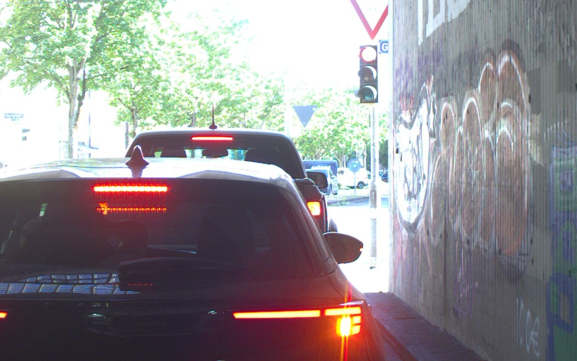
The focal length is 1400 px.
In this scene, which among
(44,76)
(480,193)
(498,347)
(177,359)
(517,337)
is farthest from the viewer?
(44,76)

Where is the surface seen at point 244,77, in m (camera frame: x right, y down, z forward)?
(-2.47, -5.75, 78.82)

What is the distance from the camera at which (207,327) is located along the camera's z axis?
14.2 feet

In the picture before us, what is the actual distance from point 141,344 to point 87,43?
166 ft

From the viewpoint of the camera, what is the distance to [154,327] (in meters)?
4.23

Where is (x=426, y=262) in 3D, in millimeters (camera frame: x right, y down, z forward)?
(1353, 795, 13763)

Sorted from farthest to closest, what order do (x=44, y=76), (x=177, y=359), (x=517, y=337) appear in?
1. (x=44, y=76)
2. (x=517, y=337)
3. (x=177, y=359)

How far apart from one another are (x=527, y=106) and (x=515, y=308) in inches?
54.8

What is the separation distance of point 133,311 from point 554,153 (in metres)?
4.56

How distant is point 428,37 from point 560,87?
568cm

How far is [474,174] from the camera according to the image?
11.1 metres

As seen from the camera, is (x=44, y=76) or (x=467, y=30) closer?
(x=467, y=30)

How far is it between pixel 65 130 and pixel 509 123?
67.8 m

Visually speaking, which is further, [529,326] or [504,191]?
[504,191]

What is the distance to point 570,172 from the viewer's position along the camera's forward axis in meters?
7.90

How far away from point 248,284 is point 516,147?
522 centimetres

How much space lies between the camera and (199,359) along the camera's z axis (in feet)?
14.0

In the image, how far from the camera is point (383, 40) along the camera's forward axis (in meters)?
19.7

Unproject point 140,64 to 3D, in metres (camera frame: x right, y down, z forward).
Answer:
(-6.43, -5.00, 60.92)

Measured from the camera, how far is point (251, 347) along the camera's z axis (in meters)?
4.33

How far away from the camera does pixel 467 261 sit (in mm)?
11443

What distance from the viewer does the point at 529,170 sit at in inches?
357

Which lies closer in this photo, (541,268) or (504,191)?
(541,268)
